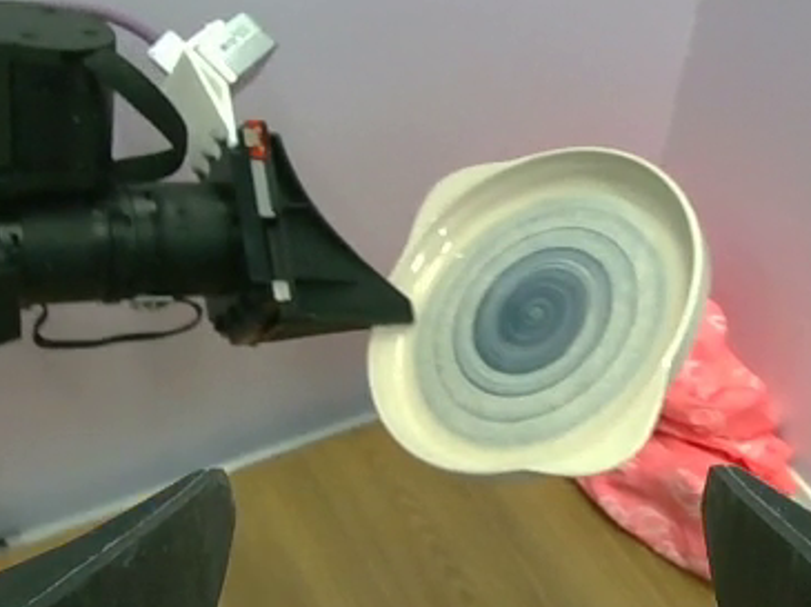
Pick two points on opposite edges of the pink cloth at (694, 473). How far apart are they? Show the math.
Physical span ≈ 17.6 cm
Opposite edges: (645, 541), (761, 384)
Span in the image = √((761 − 645)² + (541 − 384)²) = 195 px
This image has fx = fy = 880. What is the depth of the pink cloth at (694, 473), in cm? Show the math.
Distance = focal length × physical span / span in the image = 880 × 17.6 / 195 = 79.4 cm
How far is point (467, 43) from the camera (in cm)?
66.6
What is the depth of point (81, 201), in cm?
37.4
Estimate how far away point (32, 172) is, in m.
0.346
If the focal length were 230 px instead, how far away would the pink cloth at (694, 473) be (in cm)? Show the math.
Distance = focal length × physical span / span in the image = 230 × 17.6 / 195 = 20.8 cm
